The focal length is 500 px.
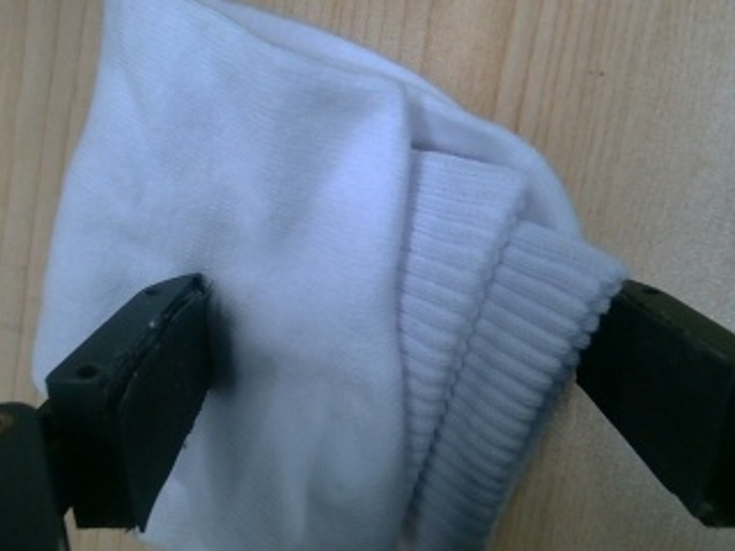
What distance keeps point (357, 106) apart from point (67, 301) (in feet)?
0.242

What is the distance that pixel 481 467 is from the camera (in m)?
0.086

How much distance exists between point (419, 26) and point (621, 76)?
0.142 feet

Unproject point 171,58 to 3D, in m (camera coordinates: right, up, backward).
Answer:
(-0.038, 0.042, -0.095)

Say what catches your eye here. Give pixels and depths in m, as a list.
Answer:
- sock [292, 311]: 0.090 m

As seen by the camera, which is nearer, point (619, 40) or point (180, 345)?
point (180, 345)

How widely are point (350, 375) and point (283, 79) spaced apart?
0.055m

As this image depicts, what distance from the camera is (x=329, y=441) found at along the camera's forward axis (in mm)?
89

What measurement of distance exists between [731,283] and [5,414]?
0.421ft

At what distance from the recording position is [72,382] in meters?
0.058

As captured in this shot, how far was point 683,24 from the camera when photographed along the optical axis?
0.103 metres

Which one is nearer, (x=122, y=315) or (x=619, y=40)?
(x=122, y=315)

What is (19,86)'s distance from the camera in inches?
4.75

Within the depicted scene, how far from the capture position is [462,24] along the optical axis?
0.354 feet

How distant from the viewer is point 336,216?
0.088m

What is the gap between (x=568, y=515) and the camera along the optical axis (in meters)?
0.110

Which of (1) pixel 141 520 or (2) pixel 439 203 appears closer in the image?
(1) pixel 141 520

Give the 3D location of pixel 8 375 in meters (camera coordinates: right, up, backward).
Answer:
(-0.094, -0.026, -0.124)
